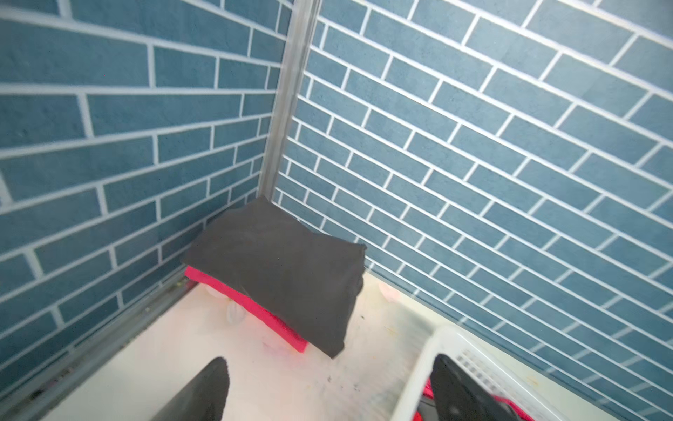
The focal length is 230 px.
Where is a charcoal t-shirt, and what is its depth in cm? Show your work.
Location: (277, 266)
Opposite edges: (202, 232), (354, 305)
Size in pixels = sqrt((354 - 202)^2 + (305 - 232)^2) = 169 px
Actual size: about 28.2 cm
Distance from the camera = focal length * actual size / size in pixels = 230 * 28.2 / 169 = 38.4 cm
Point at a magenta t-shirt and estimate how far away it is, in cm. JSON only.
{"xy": [255, 311], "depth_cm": 35.7}
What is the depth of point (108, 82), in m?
0.218
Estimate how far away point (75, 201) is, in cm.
23.9
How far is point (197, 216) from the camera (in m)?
0.428
